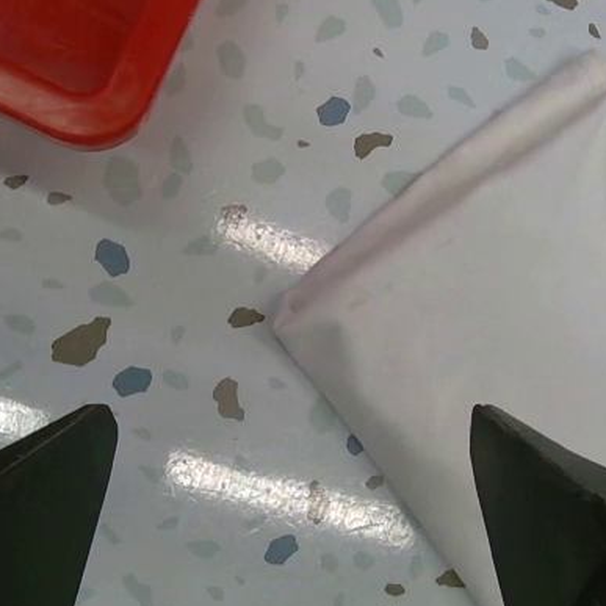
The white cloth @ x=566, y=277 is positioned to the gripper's right.
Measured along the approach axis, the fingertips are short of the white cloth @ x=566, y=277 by 0.119 m.
